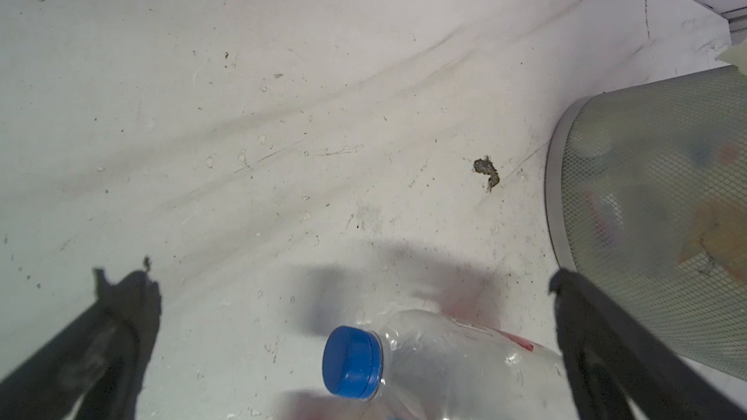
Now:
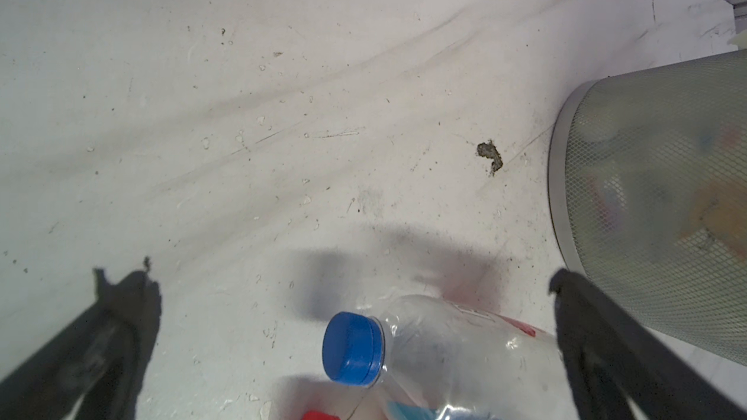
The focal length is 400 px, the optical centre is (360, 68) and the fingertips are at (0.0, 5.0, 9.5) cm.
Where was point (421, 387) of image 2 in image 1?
[419, 401]
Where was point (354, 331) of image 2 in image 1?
[353, 344]
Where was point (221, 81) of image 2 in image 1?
[224, 103]
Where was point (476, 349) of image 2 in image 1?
[474, 363]
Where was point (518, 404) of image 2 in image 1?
[516, 418]
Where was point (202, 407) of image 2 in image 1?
out of view
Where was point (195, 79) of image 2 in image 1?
[199, 101]
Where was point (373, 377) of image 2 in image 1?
[372, 391]
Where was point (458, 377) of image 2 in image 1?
[455, 390]
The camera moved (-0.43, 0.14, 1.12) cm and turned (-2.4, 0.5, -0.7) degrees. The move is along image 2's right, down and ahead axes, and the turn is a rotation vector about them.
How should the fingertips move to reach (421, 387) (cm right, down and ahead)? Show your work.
Same point in image 1: (419, 401)
Lens distortion: small
Without the rotation = (419, 401) rotated by (2.4, -0.5, 0.7) degrees = (410, 374)
Parallax in y = 374 - 387 = -13 px
Pixels from centre = 374 - 68 = 306 px
Depth = (focal length · move down - pixels from centre · move ahead) / parallax = (400 · 0.14 - 306 · 1.12) / (-13) = (56 - 342.72) / (-13) = -286.72 / (-13) = 22.1 cm
Right of the camera ≈ 3.4 cm
Down from the camera ≈ 16.6 cm
Offset = (right, down, depth) - fingertips = (3.4, 16.6, 22.1) - (0.0, 5.0, 9.5) = (3.4, 11.6, 12.6) cm
Between the fingers? no
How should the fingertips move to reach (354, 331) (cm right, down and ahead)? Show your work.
Same point in image 1: (353, 344)
Lens distortion: small
Without the rotation = (353, 344) rotated by (2.4, -0.5, 0.7) degrees = (347, 320)
Parallax in y = 320 - 331 = -11 px
Pixels from centre = 320 - 68 = 252 px
Depth = (focal length · move down - pixels from centre · move ahead) / parallax = (400 · 0.14 - 252 · 1.12) / (-11) = (56 - 282.24) / (-11) = -226.24 / (-11) = 20.6 cm
Right of the camera ≈ -0.3 cm
Down from the camera ≈ 12.7 cm
Offset = (right, down, depth) - fingertips = (-0.3, 12.7, 20.6) - (0.0, 5.0, 9.5) = (-0.3, 7.7, 11.1) cm
Between the fingers? no
